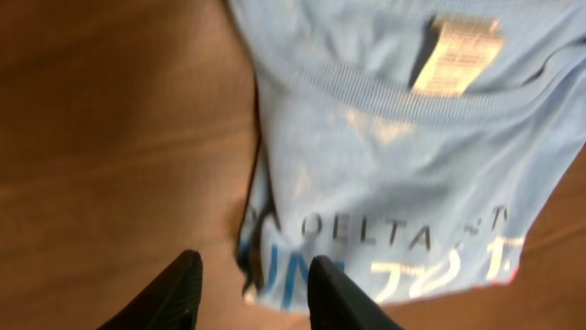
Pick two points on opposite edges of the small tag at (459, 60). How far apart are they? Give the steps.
Real size ≈ 3.4 cm
Edges: (449, 94), (472, 20)
Apparent size = √((472 − 449)² + (94 − 20)²) = 77 px
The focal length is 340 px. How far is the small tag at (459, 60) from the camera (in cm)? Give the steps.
Depth = focal length × real size ÷ apparent size = 340 × 3.4 ÷ 77 = 15.0 cm
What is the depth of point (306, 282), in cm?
18.5
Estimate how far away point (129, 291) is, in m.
0.213
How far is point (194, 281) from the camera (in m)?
0.086
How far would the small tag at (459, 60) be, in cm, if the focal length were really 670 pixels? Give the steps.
Depth = focal length × real size ÷ apparent size = 670 × 3.4 ÷ 77 = 29.6 cm
